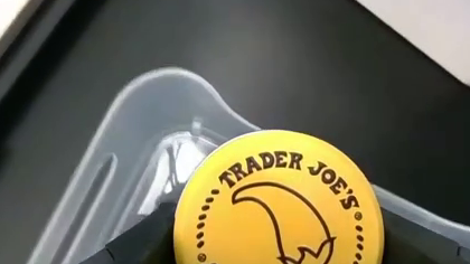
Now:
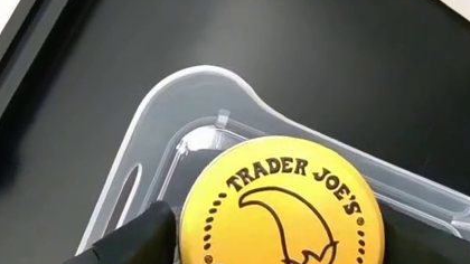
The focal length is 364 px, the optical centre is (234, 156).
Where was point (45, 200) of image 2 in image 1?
[26, 192]
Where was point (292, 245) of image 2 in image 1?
moved
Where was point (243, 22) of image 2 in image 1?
[223, 44]
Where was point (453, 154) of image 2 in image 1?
[408, 175]
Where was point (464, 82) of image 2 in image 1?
[419, 110]
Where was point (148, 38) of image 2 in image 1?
[136, 51]
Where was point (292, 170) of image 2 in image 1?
moved
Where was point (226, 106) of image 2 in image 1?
[199, 113]
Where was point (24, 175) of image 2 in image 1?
[9, 166]
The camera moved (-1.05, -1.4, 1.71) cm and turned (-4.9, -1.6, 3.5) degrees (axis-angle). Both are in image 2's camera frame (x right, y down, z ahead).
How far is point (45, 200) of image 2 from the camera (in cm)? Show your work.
In image 1: (26, 192)
Lens distortion: small
With the camera's turn undone = (26, 192) rotated by (4.9, 1.6, -3.5) degrees = (42, 172)
Parallax in y = 172 - 200 = -28 px
Pixels from centre = 172 - 156 = 16 px
Depth = (focal length × move down - pixels from centre × move ahead) / parallax = (364 × (-1.4) - 16 × 1.71) / (-28) = (-509.6 - 27.36) / (-28) = -536.96 / (-28) = 19.2 cm
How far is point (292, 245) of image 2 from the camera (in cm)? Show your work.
In image 1: it moved, so can't triangulate
Estimated depth ≈ 8.4 cm
